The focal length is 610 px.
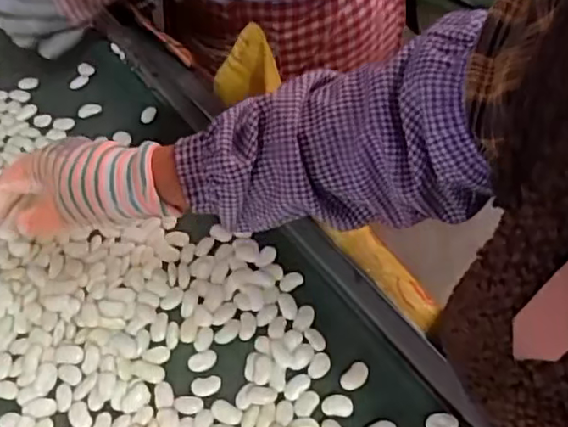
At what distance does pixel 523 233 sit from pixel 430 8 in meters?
2.02

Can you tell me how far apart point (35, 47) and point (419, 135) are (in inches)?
15.46

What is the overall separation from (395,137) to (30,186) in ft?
0.87

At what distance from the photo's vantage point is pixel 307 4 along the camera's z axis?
661 millimetres

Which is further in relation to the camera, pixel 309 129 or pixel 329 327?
pixel 329 327

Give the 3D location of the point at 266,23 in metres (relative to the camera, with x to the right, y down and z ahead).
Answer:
(-0.020, -0.217, 0.696)

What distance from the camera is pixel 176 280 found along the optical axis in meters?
0.50

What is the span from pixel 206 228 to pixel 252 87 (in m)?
0.19

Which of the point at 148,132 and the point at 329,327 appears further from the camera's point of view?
the point at 148,132

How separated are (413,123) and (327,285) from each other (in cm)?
16.4

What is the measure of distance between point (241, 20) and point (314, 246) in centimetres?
33.0

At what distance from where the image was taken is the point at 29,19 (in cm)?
54.9

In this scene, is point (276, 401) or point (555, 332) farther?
point (276, 401)

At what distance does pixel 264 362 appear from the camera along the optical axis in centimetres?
45.1

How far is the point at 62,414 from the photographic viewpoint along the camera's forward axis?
44.8cm

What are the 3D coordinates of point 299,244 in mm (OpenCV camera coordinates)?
(13, 25, 506)

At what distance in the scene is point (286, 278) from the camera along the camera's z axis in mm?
496

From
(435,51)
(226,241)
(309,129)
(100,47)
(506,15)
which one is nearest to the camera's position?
(506,15)

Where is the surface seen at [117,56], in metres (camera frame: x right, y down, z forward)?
(-0.185, -0.174, 0.676)

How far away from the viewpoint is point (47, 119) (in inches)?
24.65

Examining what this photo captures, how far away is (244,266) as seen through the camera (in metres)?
0.50

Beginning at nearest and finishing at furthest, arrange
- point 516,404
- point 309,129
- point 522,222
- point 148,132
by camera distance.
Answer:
point 522,222 → point 516,404 → point 309,129 → point 148,132

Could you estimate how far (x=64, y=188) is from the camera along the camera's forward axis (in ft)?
1.43
